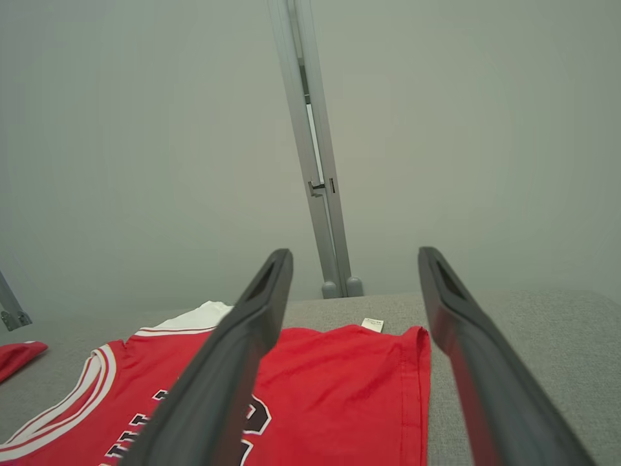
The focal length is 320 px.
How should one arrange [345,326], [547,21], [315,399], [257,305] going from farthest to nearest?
[547,21] → [345,326] → [315,399] → [257,305]

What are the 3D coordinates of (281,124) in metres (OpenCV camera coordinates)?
(-0.054, -0.214, 0.633)

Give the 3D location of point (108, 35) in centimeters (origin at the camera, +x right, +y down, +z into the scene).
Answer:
(-37.9, -37.4, 62.1)

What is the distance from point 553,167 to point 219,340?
0.672m

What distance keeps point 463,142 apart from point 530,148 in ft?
0.389

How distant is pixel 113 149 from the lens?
2.306 ft

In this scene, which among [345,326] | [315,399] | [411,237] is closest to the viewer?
[315,399]

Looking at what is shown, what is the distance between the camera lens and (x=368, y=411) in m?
0.273

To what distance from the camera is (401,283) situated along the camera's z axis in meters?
0.715

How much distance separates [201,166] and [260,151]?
132 millimetres

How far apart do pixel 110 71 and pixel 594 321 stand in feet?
2.912

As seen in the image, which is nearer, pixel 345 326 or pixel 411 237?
pixel 345 326

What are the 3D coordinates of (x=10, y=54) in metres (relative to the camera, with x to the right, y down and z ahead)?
(-0.601, -0.357, 0.659)

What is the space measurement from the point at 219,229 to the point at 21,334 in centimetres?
37.3

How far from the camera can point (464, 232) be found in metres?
0.631

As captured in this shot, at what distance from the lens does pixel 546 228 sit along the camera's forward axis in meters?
0.580

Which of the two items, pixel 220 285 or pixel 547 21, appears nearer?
pixel 547 21

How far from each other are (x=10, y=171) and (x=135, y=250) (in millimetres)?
320

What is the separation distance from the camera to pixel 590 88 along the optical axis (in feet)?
1.540

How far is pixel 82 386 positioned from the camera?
37.2 cm

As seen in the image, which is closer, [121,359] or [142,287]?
[121,359]

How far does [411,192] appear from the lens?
24.91 inches

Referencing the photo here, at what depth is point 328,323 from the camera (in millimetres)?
415
